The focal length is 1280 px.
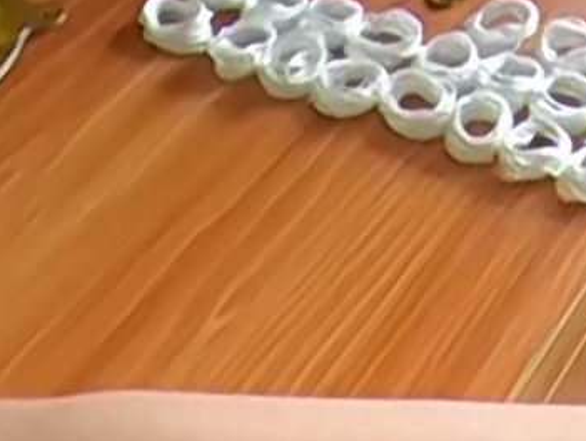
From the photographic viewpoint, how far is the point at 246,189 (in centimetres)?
48.4

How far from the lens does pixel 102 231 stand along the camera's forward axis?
1.535ft

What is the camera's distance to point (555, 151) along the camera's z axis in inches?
19.22

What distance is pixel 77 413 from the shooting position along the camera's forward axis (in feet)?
1.10

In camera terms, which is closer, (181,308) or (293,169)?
(181,308)

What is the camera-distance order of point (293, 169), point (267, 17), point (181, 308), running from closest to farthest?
point (181, 308) < point (293, 169) < point (267, 17)

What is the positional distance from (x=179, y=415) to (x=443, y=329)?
0.485ft

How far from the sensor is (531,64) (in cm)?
52.1

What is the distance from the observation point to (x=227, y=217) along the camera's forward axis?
18.71 inches

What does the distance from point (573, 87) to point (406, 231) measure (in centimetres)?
9.9

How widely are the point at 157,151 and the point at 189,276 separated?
66 millimetres

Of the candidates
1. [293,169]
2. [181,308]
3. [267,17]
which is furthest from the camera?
[267,17]

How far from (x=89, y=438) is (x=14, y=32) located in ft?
0.85

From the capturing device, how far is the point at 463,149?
49.8cm

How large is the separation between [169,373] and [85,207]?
81 millimetres

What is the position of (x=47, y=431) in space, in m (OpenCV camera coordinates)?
(-0.063, 0.054, 0.330)

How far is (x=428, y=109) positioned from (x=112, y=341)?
0.16 metres

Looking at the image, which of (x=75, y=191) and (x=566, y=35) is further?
(x=566, y=35)

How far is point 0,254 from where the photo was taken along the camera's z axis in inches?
17.96

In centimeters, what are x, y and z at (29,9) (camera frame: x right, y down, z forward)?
(-11.2, -9.0, 55.6)

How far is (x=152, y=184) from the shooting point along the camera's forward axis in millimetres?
487

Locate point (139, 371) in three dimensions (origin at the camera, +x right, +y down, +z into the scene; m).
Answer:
(-0.051, 0.050, 0.429)
